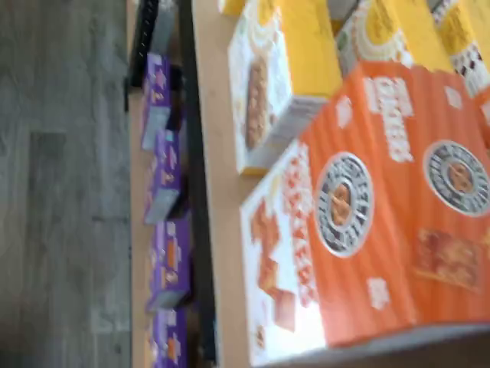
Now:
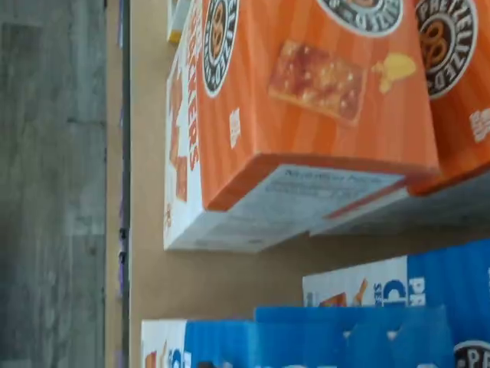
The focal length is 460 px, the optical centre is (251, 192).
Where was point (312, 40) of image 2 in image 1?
[438, 226]
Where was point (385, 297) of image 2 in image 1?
out of view
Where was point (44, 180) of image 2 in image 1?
[70, 279]
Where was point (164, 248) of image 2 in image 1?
[253, 364]
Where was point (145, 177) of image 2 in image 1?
[230, 299]
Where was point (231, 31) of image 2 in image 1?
[362, 213]
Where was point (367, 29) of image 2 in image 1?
[472, 211]
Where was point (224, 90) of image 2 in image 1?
[358, 257]
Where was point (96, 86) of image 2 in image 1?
[119, 185]
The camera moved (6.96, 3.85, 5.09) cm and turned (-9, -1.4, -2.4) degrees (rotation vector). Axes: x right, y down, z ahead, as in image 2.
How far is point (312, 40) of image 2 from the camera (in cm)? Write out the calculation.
Same point in image 1: (438, 226)
Lens distortion: small
With the camera's turn undone = (438, 226) rotated by (9, 1.4, 2.4) degrees = (451, 162)
Shift in x = 451 - 312 = 139 px
Pixels from centre = 451 - 251 = 200 px
Depth = (focal length * move right - pixels from centre * move ahead) / shift = (460 * 6.96 - 200 * 5.09) / 139 = (3201.6 - 1018) / 139 = 2183.6 / 139 = 15.7 cm
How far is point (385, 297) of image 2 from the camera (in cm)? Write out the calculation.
Same point in image 1: out of view, so can't triangulate
Depth by eye ≈ 25.9 cm
